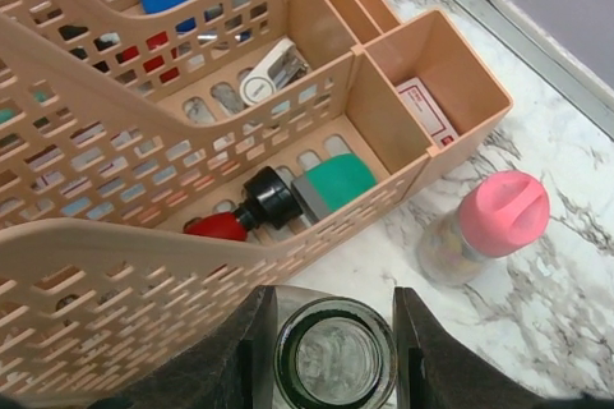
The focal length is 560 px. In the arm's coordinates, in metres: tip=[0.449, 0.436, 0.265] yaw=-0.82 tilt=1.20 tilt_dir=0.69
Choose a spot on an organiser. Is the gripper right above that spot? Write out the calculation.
Organiser: at (8, 174)
Spot straight below the gripper: (341, 298)
Gap right in the image ≈ -0.138 m
Gap up in the image ≈ 0.073 m
Image right, in the arm's axes = (cos(yaw), sin(yaw)) = (cos(-0.82), sin(-0.82)) = (0.682, -0.731)
Image up, in the arm's axes = (-sin(yaw), cos(yaw)) = (0.731, 0.682)
Move = gap right * image right + gap up * image up = -0.138 * (0.682, -0.731) + 0.073 * (0.731, 0.682) = (-0.041, 0.151) m
Goal = tip + move = (0.449, 0.436) + (-0.041, 0.151) = (0.408, 0.587) m
Length of the move = sqrt((-0.041)^2 + 0.151^2) = 0.156 m
Lined up (within 0.02 m)? 0.156 >= 0.02, so no
